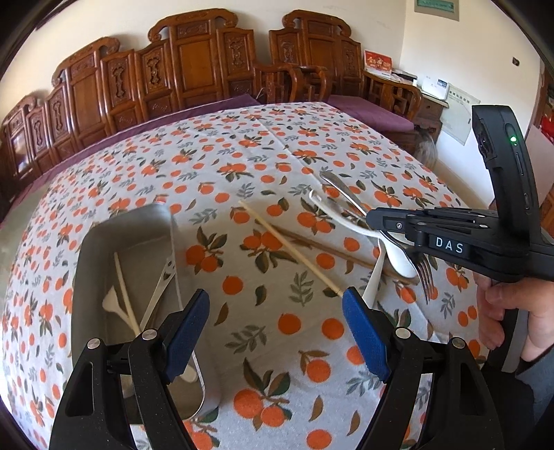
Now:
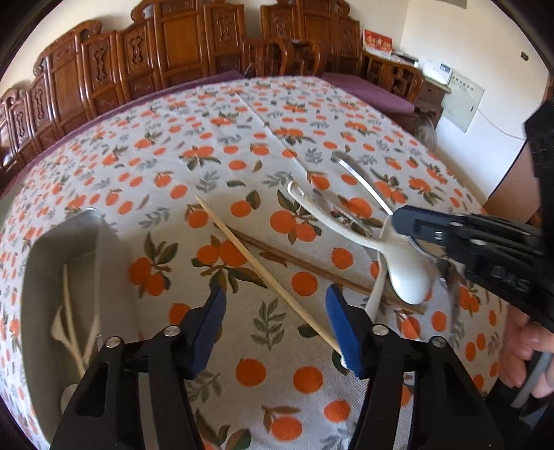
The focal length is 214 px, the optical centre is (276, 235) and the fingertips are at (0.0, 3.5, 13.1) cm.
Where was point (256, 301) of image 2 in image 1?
[291, 272]
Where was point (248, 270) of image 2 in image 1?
[283, 252]
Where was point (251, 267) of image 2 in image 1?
[286, 250]
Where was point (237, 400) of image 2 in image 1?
[279, 347]
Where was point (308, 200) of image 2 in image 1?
[324, 204]
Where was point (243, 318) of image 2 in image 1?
[282, 284]
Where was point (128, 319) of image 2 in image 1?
[188, 290]
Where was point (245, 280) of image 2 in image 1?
[282, 258]
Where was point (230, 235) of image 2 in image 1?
[269, 228]
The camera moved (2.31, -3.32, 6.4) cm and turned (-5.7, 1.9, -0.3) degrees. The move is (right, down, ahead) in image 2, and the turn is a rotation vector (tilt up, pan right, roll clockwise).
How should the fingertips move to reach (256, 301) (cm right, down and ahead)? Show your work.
Match in image 1: (291, 272)
Lens distortion: small
With the camera's turn undone = (291, 272) rotated by (5.7, -1.9, 0.3) degrees = (284, 250)
Parallax in y = 250 - 301 = -51 px
Pixels from centre = 250 - 235 = 15 px
Depth = (focal length * move down - pixels from centre * move ahead) / parallax = (214 * (-3.32) - 15 * 6.4) / (-51) = (-710.48 - 96) / (-51) = -806.48 / (-51) = 15.8 cm
Right of the camera ≈ -1.6 cm
Down from the camera ≈ 5.0 cm
From the fingertips = (right, down, depth) - fingertips = (-1.6, 5.0, 15.8) - (0.0, 3.5, 13.1) = (-1.6, 1.5, 2.7) cm
Between the fingers? no
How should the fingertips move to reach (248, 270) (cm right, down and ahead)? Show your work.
Match in image 1: (283, 252)
Lens distortion: small
With the camera's turn undone = (283, 252) rotated by (5.7, -1.9, 0.3) degrees = (276, 231)
Parallax in y = 231 - 270 = -39 px
Pixels from centre = 231 - 235 = -4 px
Depth = (focal length * move down - pixels from centre * move ahead) / parallax = (214 * (-3.32) - (-4) * 6.4) / (-39) = (-710.48 - (-25.6)) / (-39) = -684.88 / (-39) = 17.6 cm
Right of the camera = (x - centre x) * depth / focal length = (248 - 276) * 17.6 / 214 = -2.3 cm
Down from the camera = (y - centre y) * depth / focal length = (270 - 235) * 17.6 / 214 = 2.9 cm
From the fingertips = (right, down, depth) - fingertips = (-2.3, 2.9, 17.6) - (0.0, 3.5, 13.1) = (-2.3, -0.6, 4.5) cm
Between the fingers? no
